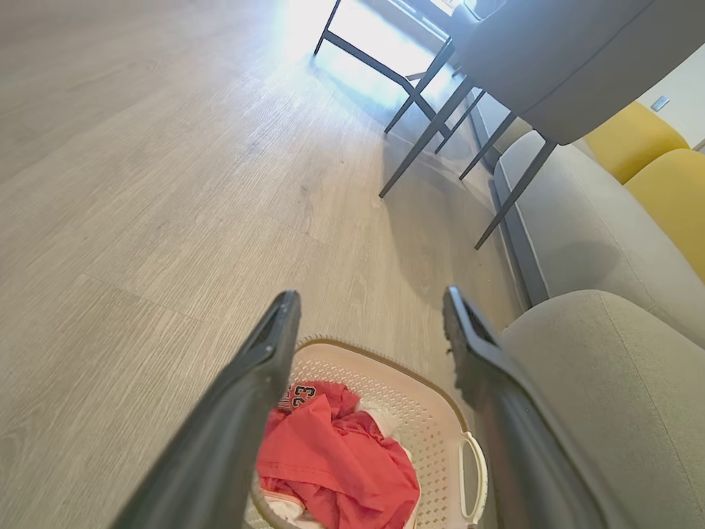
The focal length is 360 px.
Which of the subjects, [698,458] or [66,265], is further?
[66,265]

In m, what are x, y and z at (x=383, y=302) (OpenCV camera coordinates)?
(0.073, 0.087, 0.838)

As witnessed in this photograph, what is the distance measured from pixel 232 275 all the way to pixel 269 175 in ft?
1.134

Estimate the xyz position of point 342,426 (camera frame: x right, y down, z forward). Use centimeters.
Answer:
(-1.5, 24.5, 55.2)

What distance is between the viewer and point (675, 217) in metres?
1.438

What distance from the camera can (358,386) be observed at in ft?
1.885

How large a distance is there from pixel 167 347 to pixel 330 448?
282mm

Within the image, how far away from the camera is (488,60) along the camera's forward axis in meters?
0.858

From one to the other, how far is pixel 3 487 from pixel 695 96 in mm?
3164

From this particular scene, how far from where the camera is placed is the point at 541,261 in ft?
3.689

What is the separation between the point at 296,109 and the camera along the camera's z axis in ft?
4.000

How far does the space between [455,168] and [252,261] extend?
117.6cm

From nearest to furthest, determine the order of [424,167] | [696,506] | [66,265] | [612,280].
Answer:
[696,506], [66,265], [612,280], [424,167]

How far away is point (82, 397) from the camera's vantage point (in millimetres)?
462

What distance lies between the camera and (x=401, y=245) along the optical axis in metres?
1.018

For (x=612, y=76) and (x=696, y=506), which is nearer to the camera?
(x=696, y=506)

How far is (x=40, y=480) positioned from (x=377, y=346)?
20.60 inches

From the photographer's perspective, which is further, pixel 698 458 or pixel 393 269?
pixel 393 269

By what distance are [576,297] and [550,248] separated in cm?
52.3

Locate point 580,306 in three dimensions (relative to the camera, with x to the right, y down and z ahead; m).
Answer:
(0.422, 0.077, 0.632)

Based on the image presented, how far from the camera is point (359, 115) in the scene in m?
1.446

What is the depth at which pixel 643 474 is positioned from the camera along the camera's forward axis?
423 mm

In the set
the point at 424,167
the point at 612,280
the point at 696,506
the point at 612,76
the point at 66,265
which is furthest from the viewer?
the point at 424,167
